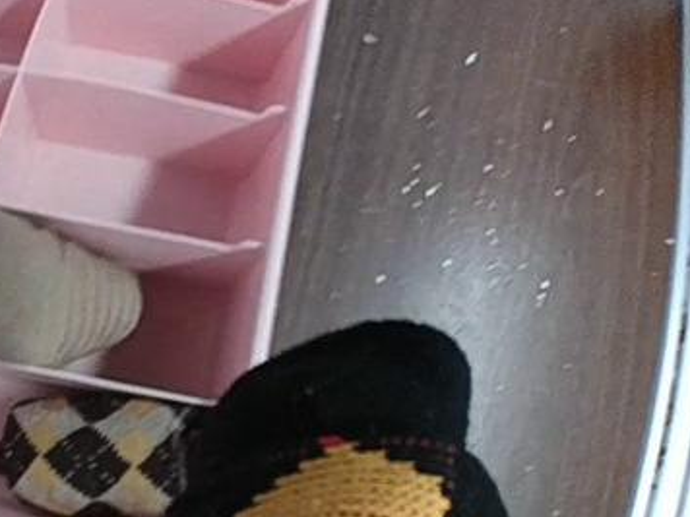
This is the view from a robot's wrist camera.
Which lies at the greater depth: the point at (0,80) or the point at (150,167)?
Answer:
The point at (150,167).
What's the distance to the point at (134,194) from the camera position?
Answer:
30.8 cm.
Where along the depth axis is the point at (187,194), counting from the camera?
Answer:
31.6 cm.
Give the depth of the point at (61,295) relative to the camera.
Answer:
21.9 cm.
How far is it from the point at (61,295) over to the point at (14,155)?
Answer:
8.3 cm.
